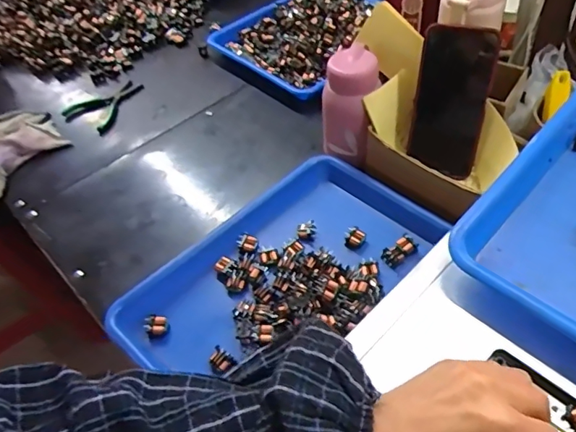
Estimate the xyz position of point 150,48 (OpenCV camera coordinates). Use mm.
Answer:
(-240, -293, 900)

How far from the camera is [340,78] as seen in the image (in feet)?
1.895

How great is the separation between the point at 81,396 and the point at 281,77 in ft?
2.024

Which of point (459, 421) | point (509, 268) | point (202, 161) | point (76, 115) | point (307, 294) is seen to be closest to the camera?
point (459, 421)

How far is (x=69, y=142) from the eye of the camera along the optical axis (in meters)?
0.743

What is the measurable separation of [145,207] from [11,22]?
0.553 metres

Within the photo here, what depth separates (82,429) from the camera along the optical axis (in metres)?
0.234

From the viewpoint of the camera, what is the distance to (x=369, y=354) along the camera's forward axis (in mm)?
324

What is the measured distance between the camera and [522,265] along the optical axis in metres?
0.355

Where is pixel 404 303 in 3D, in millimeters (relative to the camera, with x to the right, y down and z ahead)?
(84, 64, 350)

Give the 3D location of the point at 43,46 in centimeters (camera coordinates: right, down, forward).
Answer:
(-41.4, -28.7, 87.9)

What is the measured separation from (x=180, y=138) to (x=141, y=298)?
11.67 inches

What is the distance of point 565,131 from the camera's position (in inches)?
15.80

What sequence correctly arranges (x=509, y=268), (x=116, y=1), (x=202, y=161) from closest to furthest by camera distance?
1. (x=509, y=268)
2. (x=202, y=161)
3. (x=116, y=1)

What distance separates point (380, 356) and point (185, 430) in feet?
0.452

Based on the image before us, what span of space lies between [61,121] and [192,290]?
1.339ft

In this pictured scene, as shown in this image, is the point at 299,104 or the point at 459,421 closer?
the point at 459,421

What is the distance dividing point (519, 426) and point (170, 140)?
0.621 meters

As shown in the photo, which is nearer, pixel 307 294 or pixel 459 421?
pixel 459 421

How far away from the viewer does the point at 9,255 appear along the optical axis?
103.1 cm

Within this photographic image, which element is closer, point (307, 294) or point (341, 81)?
point (307, 294)

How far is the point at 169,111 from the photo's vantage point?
0.781 metres

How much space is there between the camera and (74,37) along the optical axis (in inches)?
35.52
